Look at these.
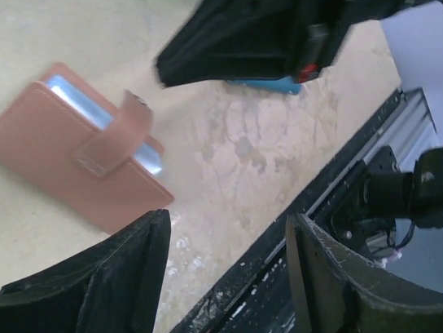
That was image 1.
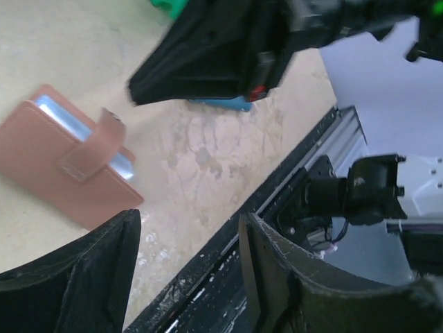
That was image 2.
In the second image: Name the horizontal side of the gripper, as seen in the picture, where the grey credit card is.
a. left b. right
a
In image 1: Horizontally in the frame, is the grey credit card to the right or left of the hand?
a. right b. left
b
